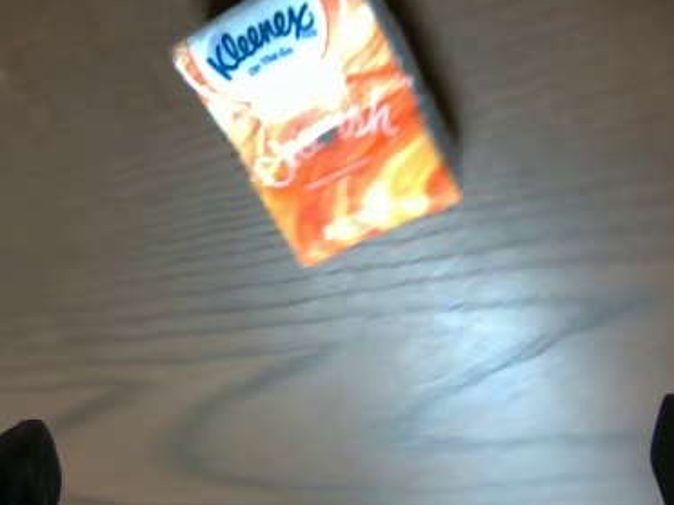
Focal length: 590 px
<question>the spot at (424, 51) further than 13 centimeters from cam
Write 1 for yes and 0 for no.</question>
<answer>1</answer>
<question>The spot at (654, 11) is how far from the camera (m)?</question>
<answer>0.158 meters</answer>
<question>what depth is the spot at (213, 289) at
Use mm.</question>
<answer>218 millimeters</answer>
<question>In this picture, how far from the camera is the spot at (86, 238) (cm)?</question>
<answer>21.6 centimeters</answer>
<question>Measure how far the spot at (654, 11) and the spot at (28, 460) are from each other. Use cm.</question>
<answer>17.8 centimeters</answer>
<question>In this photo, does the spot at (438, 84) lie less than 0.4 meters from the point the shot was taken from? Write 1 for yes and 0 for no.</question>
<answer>1</answer>
